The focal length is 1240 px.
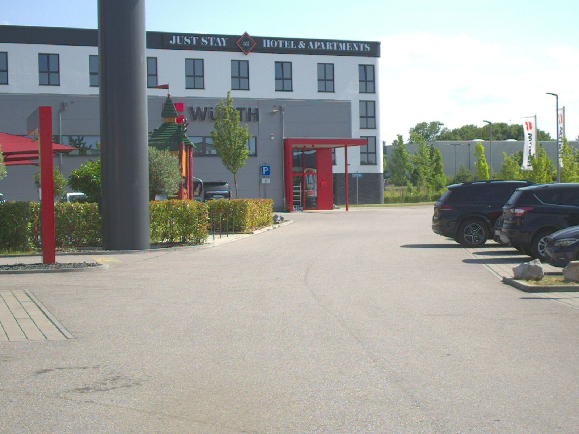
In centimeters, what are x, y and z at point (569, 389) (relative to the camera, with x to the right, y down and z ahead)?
(228, 140, 1010)

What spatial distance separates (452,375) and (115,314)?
22.0 feet

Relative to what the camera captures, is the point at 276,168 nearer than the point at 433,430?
No

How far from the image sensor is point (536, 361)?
1168cm

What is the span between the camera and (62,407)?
9264 millimetres

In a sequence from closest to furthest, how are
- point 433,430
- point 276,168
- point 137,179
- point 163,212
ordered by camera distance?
1. point 433,430
2. point 137,179
3. point 163,212
4. point 276,168

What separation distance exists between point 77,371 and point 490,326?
18.4 feet

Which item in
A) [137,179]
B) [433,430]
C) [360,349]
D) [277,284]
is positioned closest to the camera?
[433,430]

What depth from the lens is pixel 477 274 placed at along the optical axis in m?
23.4

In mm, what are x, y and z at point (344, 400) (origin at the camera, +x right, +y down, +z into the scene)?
(419, 1392, 9451)

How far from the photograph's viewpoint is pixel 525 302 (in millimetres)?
17789

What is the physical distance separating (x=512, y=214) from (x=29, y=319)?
14.8 metres

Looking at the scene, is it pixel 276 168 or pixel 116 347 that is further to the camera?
pixel 276 168

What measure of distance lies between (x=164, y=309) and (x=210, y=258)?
1103cm

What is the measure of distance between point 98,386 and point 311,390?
5.79 ft

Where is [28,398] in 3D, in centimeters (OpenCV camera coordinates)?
(-201, 138, 956)

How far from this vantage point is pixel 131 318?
52.0ft

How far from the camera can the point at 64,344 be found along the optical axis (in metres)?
13.2

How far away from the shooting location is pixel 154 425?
840 cm

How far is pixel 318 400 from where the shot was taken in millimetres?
9459

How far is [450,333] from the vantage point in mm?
13942

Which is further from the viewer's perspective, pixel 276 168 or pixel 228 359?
pixel 276 168

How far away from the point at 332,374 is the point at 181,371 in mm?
1396
